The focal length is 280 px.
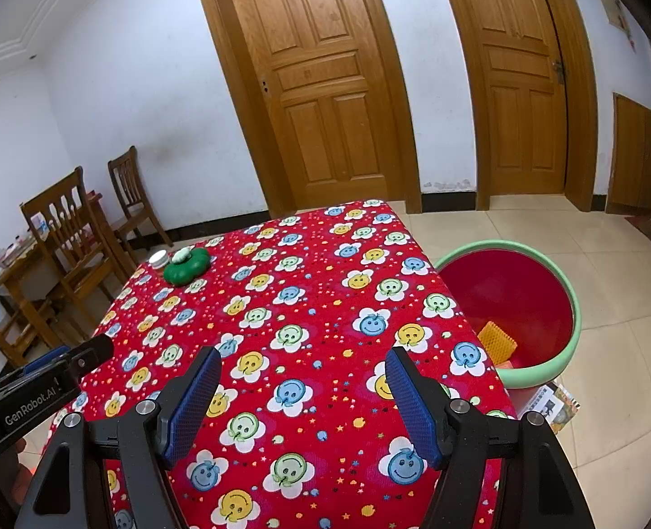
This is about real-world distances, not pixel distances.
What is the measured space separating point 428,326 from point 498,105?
179.0cm

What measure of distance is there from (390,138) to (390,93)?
302 millimetres

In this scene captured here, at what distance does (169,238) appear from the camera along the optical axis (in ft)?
6.816

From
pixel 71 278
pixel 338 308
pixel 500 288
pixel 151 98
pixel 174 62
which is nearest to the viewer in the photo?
pixel 338 308

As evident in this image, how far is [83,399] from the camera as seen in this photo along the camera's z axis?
0.799ft

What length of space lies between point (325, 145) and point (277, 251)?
1465 millimetres

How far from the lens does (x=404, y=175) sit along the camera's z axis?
1.519m

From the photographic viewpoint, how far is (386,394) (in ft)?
0.679

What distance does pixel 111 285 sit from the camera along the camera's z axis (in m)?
1.748

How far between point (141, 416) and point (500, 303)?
1.673 feet

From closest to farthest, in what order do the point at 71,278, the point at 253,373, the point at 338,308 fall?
the point at 253,373, the point at 338,308, the point at 71,278

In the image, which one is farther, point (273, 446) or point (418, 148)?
point (418, 148)

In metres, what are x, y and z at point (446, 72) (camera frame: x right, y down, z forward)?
(0.649, -1.004, 1.101)

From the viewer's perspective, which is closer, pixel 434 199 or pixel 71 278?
pixel 71 278

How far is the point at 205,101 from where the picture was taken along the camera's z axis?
142.0cm

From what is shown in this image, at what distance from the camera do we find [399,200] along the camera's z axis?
5.925ft

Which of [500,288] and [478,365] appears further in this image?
[500,288]

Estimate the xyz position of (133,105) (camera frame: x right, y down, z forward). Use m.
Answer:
(-1.385, -1.207, 1.449)

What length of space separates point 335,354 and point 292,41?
1.805 meters

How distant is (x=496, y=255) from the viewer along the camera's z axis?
0.382m

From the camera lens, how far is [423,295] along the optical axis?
290 millimetres

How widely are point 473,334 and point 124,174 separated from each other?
243.2 cm

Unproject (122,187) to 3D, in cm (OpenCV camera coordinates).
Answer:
(-170.2, -68.1, 183.9)
